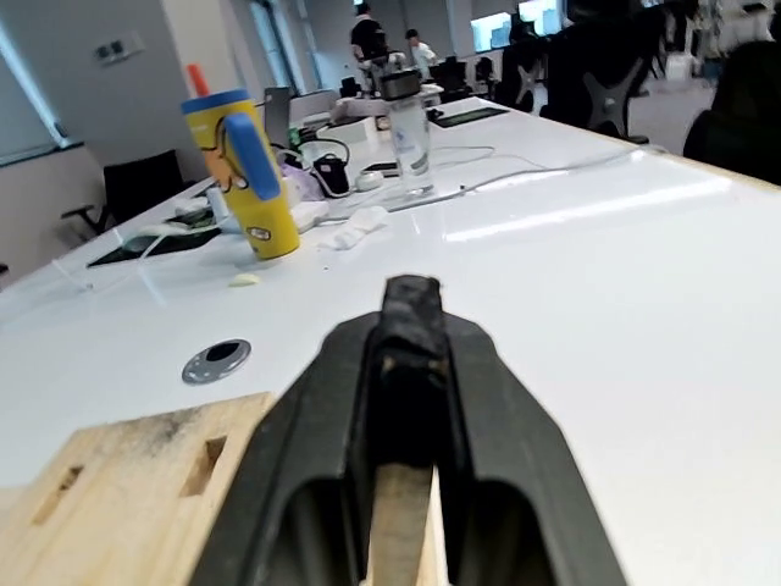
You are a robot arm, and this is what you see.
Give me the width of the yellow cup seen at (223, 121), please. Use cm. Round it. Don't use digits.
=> seven centimetres
